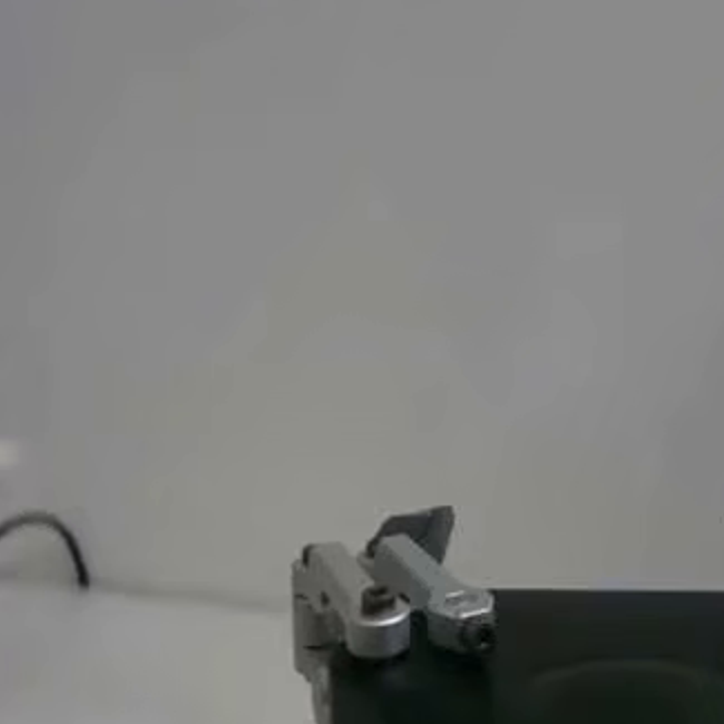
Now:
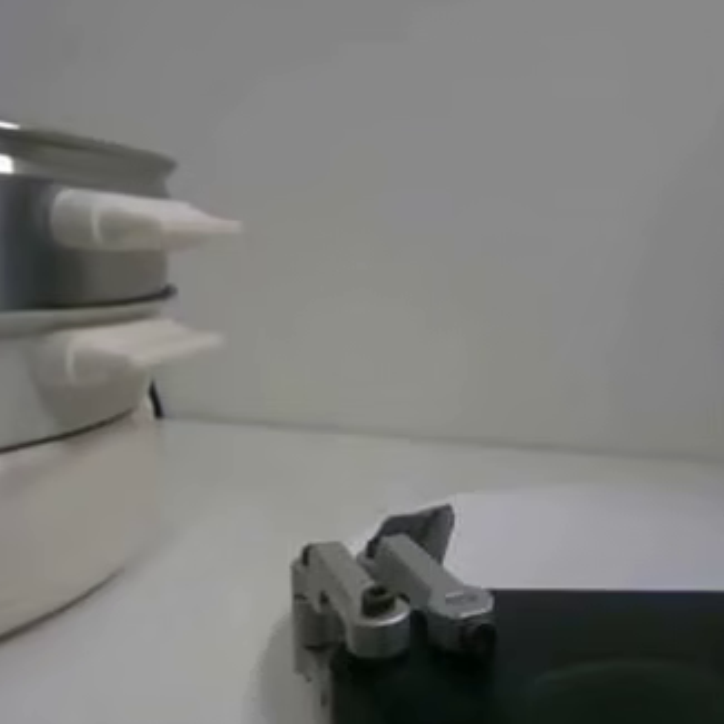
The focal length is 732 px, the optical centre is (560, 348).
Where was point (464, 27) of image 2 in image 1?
[443, 148]
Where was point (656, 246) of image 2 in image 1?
[679, 409]
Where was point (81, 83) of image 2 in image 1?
[19, 220]
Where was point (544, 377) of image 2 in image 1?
[539, 569]
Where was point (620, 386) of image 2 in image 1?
[635, 583]
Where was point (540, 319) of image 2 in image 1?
[533, 497]
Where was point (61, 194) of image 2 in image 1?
out of view
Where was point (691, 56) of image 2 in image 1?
[722, 176]
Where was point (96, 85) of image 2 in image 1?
[35, 222]
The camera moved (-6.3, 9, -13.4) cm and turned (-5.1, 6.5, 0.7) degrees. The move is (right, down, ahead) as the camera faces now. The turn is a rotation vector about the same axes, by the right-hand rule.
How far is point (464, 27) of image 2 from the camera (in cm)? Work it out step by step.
Same point in image 1: (443, 148)
Lens distortion: small
With the camera's turn undone = (443, 148) rotated by (5.1, -6.5, -0.7) degrees = (348, 72)
Parallax in x = 348 - 464 = -116 px
Pixels from centre = 348 - 560 = -212 px
Depth = (focal length · move right - pixels from centre · move ahead) / parallax = (732 · (-6.3) - (-212) · (-13.4)) / (-116) = (-4611.6 - 2840.8) / (-116) = -7452.4 / (-116) = 64.2 cm
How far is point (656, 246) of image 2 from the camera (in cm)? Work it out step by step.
Same point in image 1: (679, 409)
Lens distortion: small
With the camera's turn undone = (679, 409) rotated by (5.1, -6.5, -0.7) degrees = (595, 342)
Parallax in y = 342 - 246 = 96 px
Pixels from centre = 342 - 348 = -6 px
Depth = (focal length · move down - pixels from centre · move ahead) / parallax = (732 · 9 - (-6) · (-13.4)) / 96 = (6588 - 80.4) / 96 = 6507.6 / 96 = 67.8 cm
